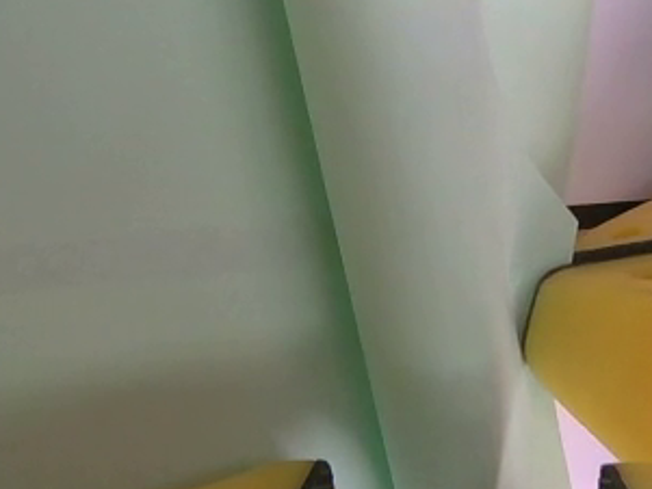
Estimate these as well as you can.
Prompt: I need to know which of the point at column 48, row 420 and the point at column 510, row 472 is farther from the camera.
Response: point at column 510, row 472

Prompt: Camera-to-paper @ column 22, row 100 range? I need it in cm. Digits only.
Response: 7.5

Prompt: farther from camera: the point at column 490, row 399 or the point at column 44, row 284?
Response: point at column 490, row 399

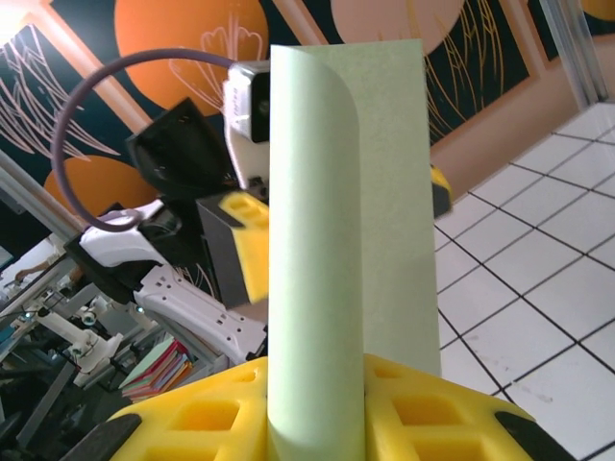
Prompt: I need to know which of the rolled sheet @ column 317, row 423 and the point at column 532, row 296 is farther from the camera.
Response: point at column 532, row 296

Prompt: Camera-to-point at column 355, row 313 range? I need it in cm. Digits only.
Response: 6.3

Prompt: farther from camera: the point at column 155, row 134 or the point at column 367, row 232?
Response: point at column 155, row 134

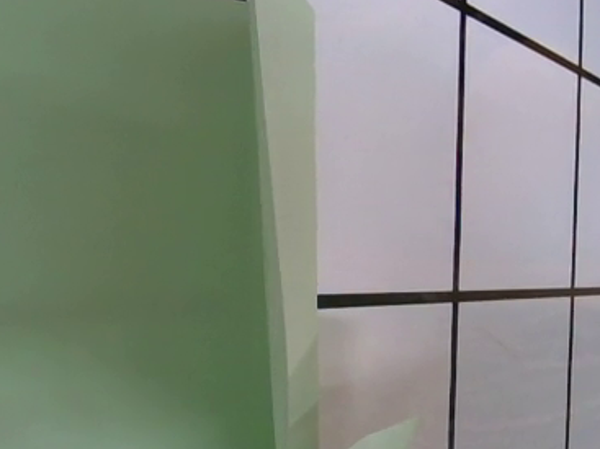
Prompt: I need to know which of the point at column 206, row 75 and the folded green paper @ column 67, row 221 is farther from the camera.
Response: point at column 206, row 75

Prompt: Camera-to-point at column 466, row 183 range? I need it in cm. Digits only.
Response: 23.3

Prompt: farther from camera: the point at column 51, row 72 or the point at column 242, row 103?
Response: point at column 242, row 103

